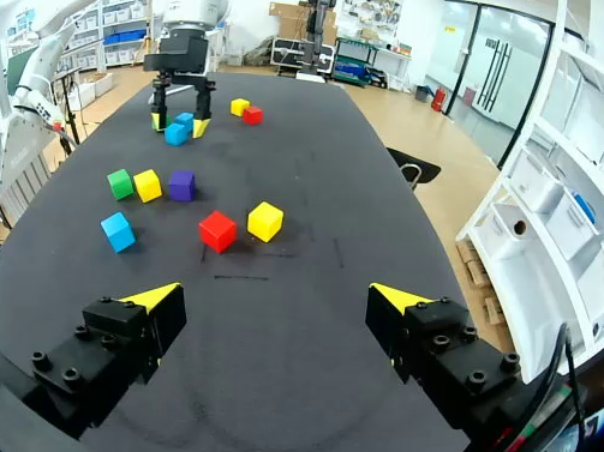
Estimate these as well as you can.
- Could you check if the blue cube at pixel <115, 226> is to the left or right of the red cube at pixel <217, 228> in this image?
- left
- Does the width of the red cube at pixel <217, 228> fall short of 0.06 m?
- yep
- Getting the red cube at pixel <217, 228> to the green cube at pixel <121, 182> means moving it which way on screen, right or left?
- left
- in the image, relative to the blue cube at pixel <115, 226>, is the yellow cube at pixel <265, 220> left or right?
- right
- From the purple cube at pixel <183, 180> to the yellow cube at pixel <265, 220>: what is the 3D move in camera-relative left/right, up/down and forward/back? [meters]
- right 0.115 m, down 0.049 m and back 0.030 m
